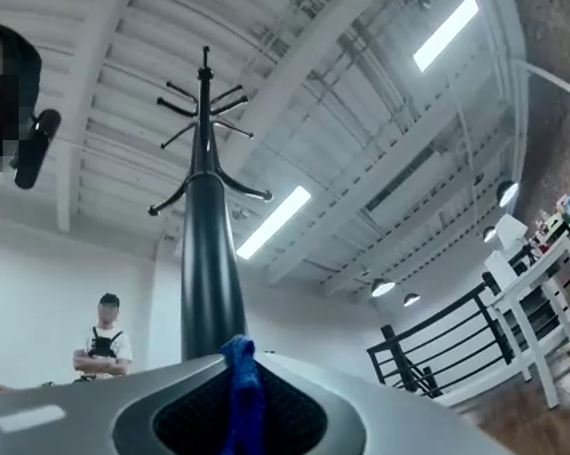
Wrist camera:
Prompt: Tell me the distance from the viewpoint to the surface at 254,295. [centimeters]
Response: 335.5 cm.

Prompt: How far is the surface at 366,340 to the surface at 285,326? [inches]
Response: 117.7 in.

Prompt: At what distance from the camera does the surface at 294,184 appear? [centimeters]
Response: 278.1 cm.

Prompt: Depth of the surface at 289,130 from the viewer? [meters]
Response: 2.228 m.

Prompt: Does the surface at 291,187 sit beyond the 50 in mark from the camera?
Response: Yes.

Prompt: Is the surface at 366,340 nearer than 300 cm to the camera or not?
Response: No.

